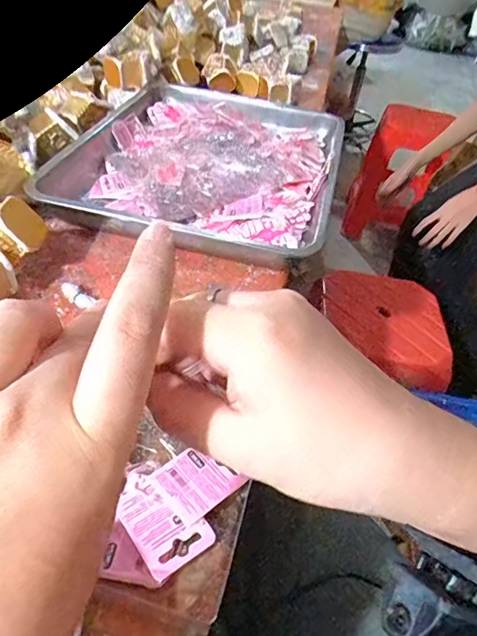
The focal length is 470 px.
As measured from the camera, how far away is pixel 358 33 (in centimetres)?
203.5

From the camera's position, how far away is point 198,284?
0.516 meters

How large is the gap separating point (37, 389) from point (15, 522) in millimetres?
37

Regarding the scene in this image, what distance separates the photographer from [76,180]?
629 mm

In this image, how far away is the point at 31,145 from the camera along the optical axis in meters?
0.605

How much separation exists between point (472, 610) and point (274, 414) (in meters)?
0.126

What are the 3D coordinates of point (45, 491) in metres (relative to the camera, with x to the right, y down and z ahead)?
(-0.052, 0.047, 0.128)

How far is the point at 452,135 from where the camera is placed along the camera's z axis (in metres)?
1.372

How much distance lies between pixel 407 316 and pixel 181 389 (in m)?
0.889

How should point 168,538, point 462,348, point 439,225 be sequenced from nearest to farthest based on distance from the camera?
point 168,538 < point 439,225 < point 462,348

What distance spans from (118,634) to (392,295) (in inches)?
34.98

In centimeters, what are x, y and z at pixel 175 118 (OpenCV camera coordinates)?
(-10.2, -32.5, 76.6)

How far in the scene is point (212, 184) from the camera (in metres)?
0.616

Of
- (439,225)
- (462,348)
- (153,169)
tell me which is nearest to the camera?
(153,169)

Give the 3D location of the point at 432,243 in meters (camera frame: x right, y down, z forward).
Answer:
(0.429, -0.165, 1.042)

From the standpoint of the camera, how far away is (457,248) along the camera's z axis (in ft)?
5.175

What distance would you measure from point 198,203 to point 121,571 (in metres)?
0.428

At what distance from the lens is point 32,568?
0.410 feet

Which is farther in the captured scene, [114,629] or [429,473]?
[114,629]

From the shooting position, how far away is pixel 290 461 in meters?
0.172

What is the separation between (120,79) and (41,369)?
2.500 ft

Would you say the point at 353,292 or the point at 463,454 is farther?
the point at 353,292

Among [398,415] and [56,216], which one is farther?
[56,216]
